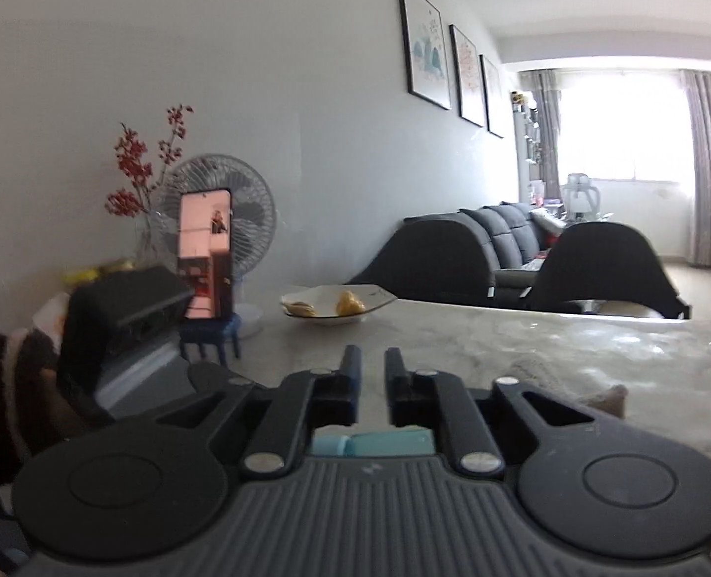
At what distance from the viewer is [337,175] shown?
121.6 cm

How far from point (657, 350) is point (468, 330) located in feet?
0.840

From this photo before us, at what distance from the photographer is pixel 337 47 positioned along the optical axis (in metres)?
1.121

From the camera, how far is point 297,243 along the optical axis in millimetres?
1098

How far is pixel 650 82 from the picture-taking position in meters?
2.985

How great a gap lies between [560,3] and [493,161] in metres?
1.753

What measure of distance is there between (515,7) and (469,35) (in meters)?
0.822

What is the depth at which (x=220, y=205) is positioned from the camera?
0.411 m

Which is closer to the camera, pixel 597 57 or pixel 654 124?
pixel 597 57

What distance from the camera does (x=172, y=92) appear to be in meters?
0.685

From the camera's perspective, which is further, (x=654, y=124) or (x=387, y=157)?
(x=654, y=124)

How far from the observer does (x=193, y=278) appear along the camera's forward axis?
0.405 metres

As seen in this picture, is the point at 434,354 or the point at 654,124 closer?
the point at 434,354

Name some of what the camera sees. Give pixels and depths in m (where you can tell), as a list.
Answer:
- blue lid (370, 444)
- fan (241, 211): 0.496 m
- small blue stand (211, 329): 0.381 m

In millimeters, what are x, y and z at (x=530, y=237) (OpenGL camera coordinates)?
(1411, 399, -2710)

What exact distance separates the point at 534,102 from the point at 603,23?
1681 mm

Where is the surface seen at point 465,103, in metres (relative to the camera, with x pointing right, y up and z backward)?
(0.734, 1.243, -2.169)

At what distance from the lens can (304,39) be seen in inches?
38.80
